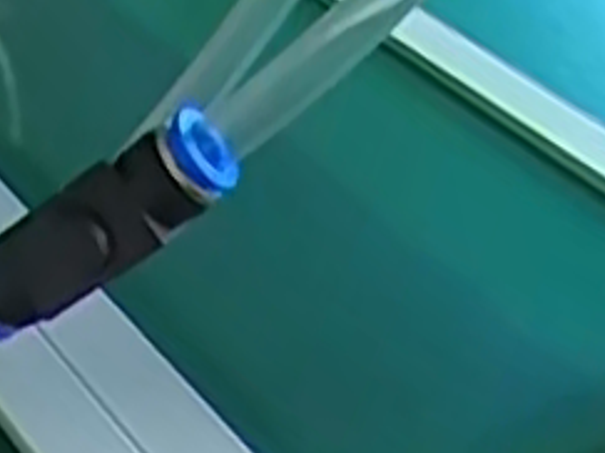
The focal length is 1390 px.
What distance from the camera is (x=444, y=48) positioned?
0.941m

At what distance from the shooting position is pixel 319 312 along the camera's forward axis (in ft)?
3.637

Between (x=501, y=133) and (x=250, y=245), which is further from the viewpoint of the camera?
(x=250, y=245)

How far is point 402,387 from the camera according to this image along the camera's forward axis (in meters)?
1.067

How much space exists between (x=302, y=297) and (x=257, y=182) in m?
0.101

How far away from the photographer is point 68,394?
65.4cm

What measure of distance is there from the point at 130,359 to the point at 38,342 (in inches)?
1.77

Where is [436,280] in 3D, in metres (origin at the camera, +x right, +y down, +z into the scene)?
(0.093, 0.037, 0.966)

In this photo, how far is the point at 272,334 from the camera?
46.56 inches

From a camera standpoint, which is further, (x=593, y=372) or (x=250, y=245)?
(x=250, y=245)

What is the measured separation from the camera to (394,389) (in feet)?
3.529

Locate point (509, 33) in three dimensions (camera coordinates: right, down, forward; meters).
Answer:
(0.139, -0.130, 0.936)

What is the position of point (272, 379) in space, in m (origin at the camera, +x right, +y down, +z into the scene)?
(-0.026, 0.133, 1.217)

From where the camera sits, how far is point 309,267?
3.580ft

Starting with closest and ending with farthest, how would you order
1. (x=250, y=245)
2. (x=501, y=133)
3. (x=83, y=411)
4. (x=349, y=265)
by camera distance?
(x=83, y=411), (x=501, y=133), (x=349, y=265), (x=250, y=245)

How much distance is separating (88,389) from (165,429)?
1.91 inches

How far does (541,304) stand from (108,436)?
1.170 feet

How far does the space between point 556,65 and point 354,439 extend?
39.5cm

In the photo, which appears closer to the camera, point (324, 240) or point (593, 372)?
point (593, 372)

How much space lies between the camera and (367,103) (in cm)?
93.4

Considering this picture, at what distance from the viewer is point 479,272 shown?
92.8cm

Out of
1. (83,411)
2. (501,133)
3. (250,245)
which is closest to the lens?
(83,411)

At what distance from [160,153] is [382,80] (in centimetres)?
72.8
